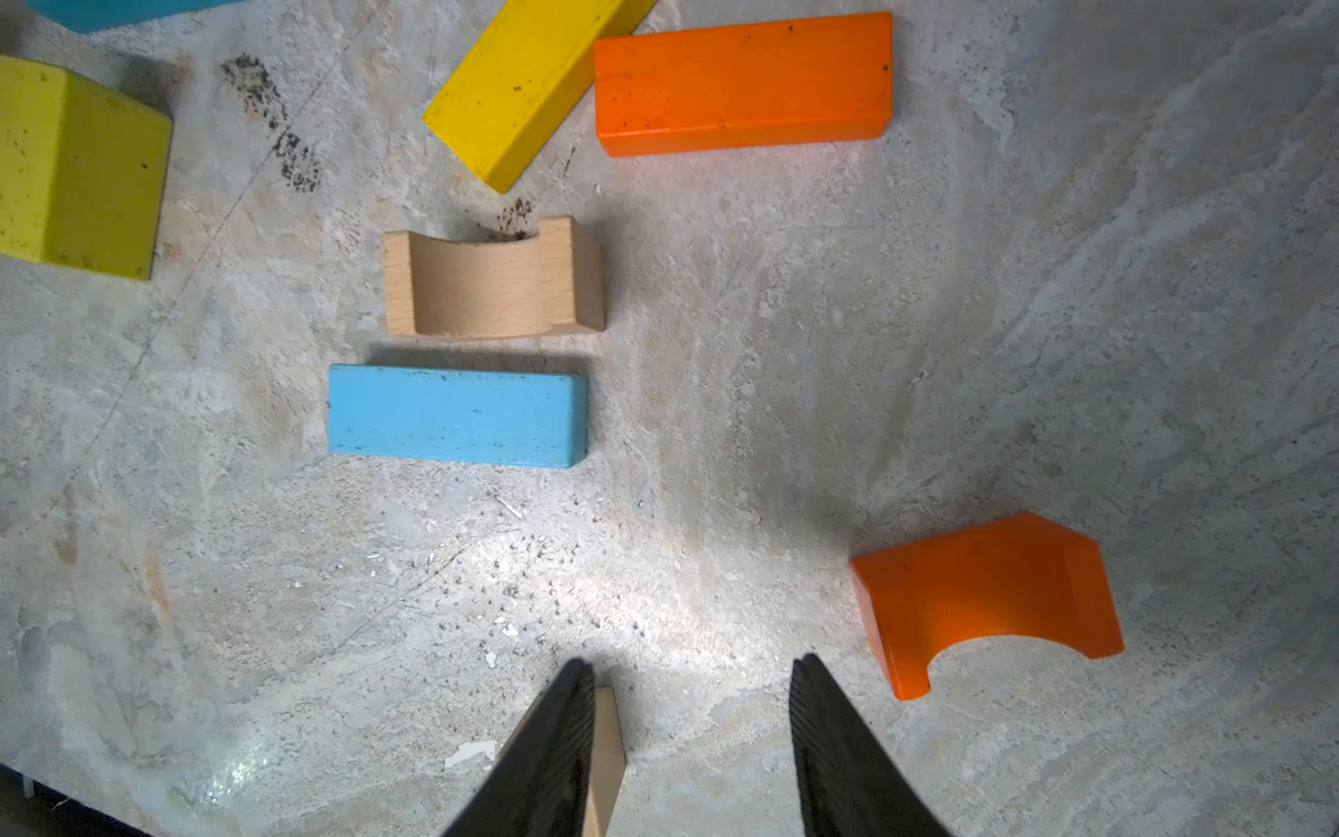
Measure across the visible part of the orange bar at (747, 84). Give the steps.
Actual size ~ 8.9 cm
Endpoints: (596, 95), (892, 75)
Size in the image = sqrt((892 - 596)**2 + (95 - 75)**2) = 297 px
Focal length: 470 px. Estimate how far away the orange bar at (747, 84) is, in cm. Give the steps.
Distance from the camera = focal length * actual size / size in the image = 470 * 8.9 / 297 = 14.1 cm
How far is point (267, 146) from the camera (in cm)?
17.3
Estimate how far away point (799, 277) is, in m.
0.16
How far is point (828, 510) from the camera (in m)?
0.16
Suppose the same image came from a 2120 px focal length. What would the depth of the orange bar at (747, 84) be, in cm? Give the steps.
Distance from the camera = focal length * actual size / size in the image = 2120 * 8.9 / 297 = 63.5 cm
